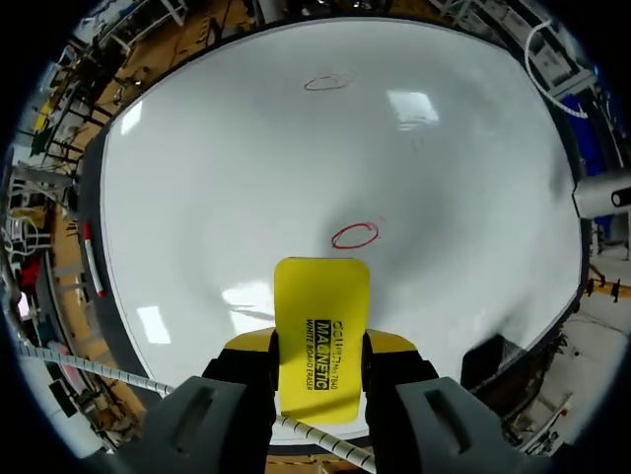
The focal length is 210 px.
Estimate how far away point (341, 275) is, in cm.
9.5
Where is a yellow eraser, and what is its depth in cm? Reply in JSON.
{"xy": [320, 293], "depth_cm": 9.3}
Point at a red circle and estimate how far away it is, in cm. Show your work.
Location: (369, 226)
Edges: (331, 242), (378, 230)
Span in pixels = sqrt((378 - 331)**2 + (242 - 230)**2) = 49 px
Actual span ~ 4.3 cm
Distance = focal length * actual span / span in pixels = 210 * 4.3 / 49 = 18.4 cm
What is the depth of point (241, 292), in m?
0.184
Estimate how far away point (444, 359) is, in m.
0.180
